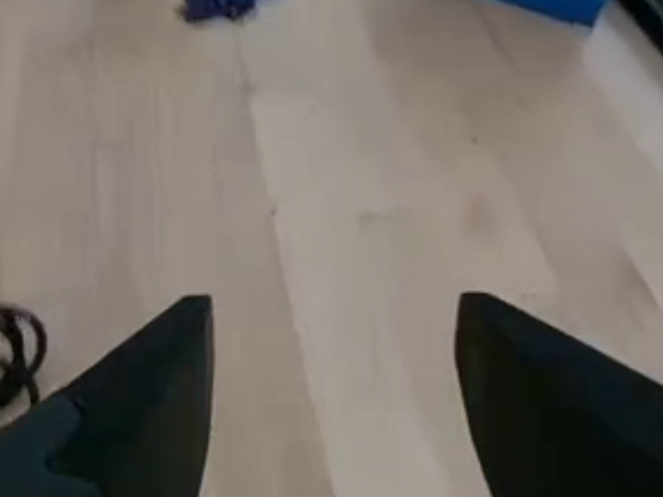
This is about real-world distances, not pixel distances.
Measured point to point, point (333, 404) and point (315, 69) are 23.1 centimeters apart.
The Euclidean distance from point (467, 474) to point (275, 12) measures 33.0 centimeters.
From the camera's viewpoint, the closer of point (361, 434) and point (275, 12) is point (361, 434).
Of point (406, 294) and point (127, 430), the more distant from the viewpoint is point (406, 294).
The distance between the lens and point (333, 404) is 33.8 centimeters.
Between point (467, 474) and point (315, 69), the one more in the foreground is point (467, 474).
